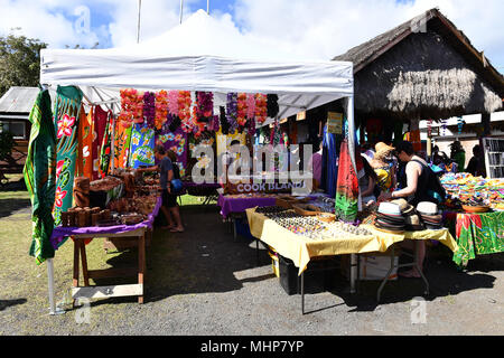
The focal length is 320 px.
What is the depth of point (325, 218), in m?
3.90
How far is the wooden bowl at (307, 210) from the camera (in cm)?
427.3
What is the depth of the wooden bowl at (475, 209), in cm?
432.6
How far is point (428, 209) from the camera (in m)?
3.50
